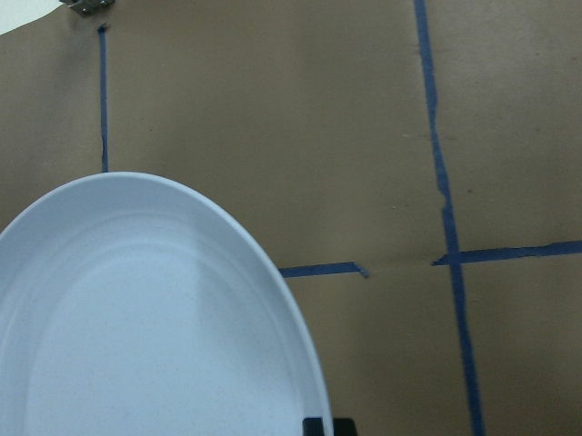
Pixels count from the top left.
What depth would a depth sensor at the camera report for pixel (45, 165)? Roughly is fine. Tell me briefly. Measured from the camera, pixel (45, 165) is 23 inches away.
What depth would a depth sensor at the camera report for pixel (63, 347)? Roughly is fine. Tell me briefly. Measured from the camera, pixel (63, 347) is 8 inches away.
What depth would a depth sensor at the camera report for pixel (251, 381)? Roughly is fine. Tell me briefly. Measured from the camera, pixel (251, 381) is 7 inches away.
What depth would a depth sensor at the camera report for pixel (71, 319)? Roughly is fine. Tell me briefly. Measured from the camera, pixel (71, 319) is 8 inches away.
